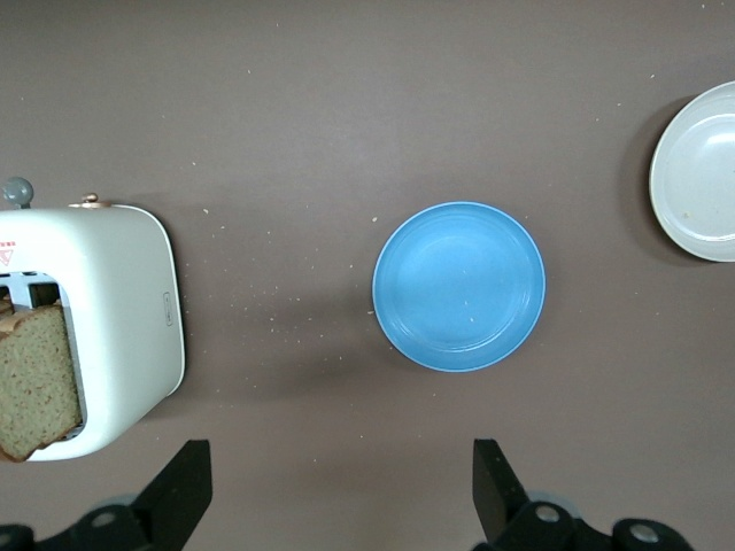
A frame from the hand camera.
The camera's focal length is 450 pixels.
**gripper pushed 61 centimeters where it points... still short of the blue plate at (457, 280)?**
No

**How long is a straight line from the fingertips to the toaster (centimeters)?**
31.7 centimeters

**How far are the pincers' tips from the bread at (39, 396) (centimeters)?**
31.8 centimeters

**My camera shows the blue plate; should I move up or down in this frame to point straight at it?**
Up

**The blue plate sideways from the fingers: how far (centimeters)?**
11.2 centimeters right

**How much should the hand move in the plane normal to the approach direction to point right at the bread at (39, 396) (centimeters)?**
25.5 centimeters left, 4.7 centimeters down

